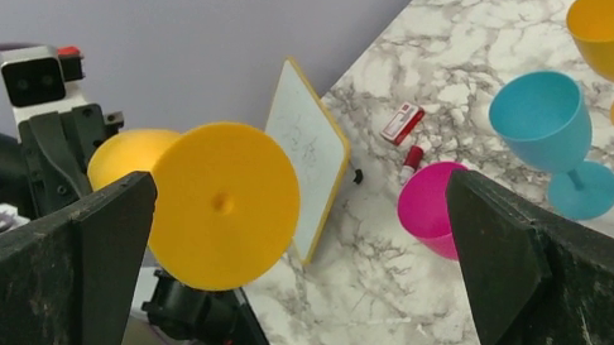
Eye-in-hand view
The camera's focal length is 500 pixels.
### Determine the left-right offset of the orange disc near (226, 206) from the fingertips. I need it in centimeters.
Best guess: 3.6 cm to the left.

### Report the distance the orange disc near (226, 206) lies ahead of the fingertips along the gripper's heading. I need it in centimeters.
Roughly 3.1 cm.

